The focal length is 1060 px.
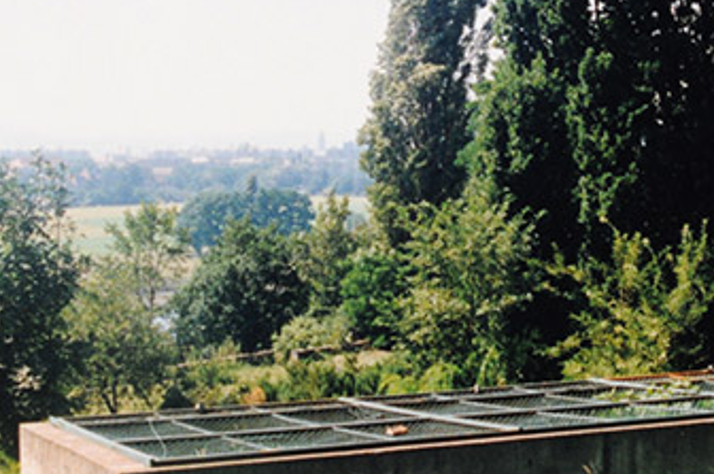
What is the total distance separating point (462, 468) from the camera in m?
10.1

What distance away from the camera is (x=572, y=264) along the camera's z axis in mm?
24272

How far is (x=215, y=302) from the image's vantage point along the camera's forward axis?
48243mm

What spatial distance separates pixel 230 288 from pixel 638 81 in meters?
28.0

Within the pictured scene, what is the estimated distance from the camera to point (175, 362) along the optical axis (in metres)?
26.8

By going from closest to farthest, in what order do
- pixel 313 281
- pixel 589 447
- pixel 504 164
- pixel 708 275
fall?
pixel 589 447, pixel 708 275, pixel 504 164, pixel 313 281

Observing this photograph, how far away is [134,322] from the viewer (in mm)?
25017

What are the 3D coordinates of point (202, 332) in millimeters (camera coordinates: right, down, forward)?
(-6883, 4214, 48344)

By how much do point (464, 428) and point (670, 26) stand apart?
1580 centimetres

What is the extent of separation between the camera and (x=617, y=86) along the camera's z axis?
78.4 ft

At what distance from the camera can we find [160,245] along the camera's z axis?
2967 centimetres

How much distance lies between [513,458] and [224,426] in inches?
134

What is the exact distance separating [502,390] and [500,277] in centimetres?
881

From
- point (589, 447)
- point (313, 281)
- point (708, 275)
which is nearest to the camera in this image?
point (589, 447)

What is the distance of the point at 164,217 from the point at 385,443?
20.6 meters

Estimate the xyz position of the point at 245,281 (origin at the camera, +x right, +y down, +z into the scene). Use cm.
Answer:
(-503, 196, 4858)

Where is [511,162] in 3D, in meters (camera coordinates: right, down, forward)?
(3.62, -1.76, 24.89)

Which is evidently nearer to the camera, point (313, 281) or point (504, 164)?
point (504, 164)

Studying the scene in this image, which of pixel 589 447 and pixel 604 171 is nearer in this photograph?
pixel 589 447

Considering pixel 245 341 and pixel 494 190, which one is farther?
pixel 245 341

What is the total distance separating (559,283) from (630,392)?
11117 mm

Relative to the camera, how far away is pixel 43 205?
819 inches

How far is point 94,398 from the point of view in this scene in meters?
25.5
